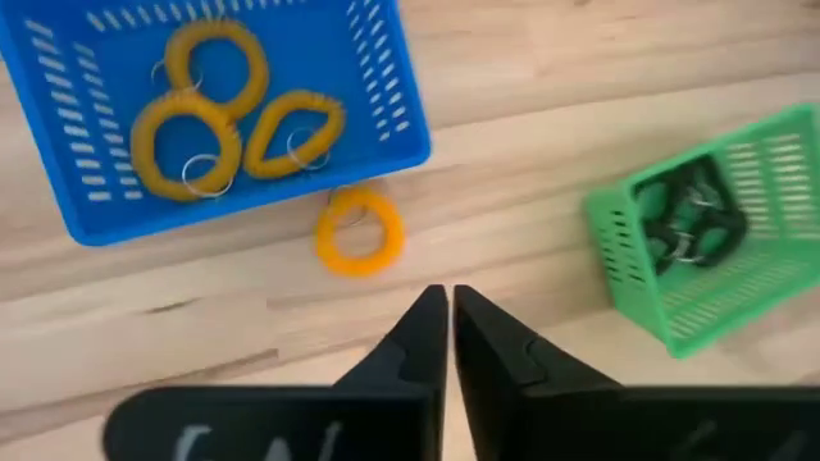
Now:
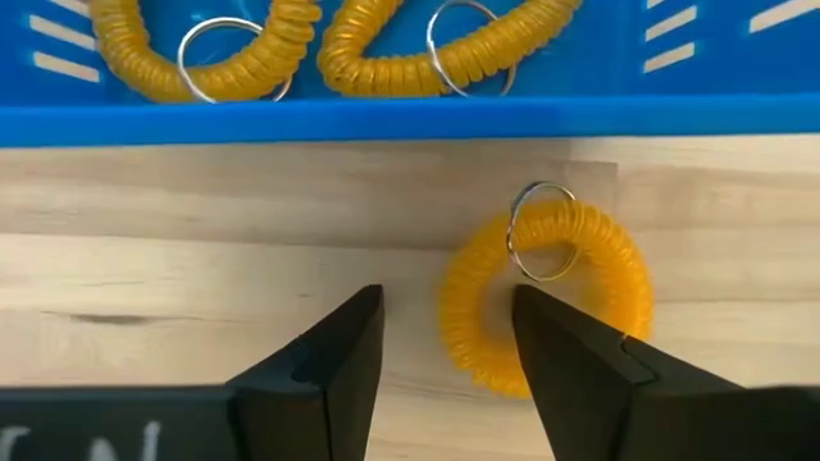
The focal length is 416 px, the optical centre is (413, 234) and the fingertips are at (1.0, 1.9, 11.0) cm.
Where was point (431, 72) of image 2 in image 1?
[293, 163]
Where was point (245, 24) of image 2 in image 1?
[211, 158]
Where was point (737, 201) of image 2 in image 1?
[436, 181]
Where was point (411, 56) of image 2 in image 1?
[283, 157]
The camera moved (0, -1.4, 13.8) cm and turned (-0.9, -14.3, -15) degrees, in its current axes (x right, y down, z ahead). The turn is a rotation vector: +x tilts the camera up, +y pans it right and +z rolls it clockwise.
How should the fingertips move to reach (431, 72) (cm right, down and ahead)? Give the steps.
Match in image 1: (293, 163)
Lens distortion: small
With the camera's turn undone = (293, 163) rotated by (0.9, 14.3, 15) degrees = (421, 144)
Parallax in y = 144 - 72 = 72 px
Pixels from centre = 144 - 234 = -90 px
Depth = (focal length · move down - pixels from centre · move ahead) / parallax = (416 · (-1.4) - (-90) · 13.8) / 72 = (-582.4 - (-1242)) / 72 = 659.6 / 72 = 9.2 cm
Right of the camera = (x - centre x) · depth / focal length = (431 - 413) · 9.2 / 416 = 0.4 cm
Down from the camera = (y - centre y) · depth / focal length = (72 - 234) · 9.2 / 416 = -3.6 cm
Offset = (right, down, depth) - fingertips = (0.4, -3.6, 9.2) - (1.0, 1.9, 11.0) = (-0.6, -5.5, -1.8) cm
Between the fingers? no
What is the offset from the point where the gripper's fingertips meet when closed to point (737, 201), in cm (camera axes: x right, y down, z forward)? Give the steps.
Match in image 1: (436, 181)
Lens distortion: small
With the camera's turn undone = (436, 181) rotated by (0.9, 14.3, 15) degrees = (558, 194)
Parallax in x = 558 - 737 = -179 px
Pixels from centre = 558 - 413 = 145 px
Depth = (focal length · move right - pixels from centre · move ahead) / parallax = (416 · 0 - 145 · 13.8) / (-179) = (0 - 2001) / (-179) = -2001 / (-179) = 11.2 cm
Right of the camera = (x - centre x) · depth / focal length = (737 - 413) · 11.2 / 416 = 8.7 cm
Down from the camera = (y - centre y) · depth / focal length = (201 - 234) · 11.2 / 416 = -0.9 cm
Offset = (right, down, depth) - fingertips = (8.7, -0.9, 11.2) - (1.0, 1.9, 11.0) = (7.7, -2.8, 0.2) cm
Between the fingers? no
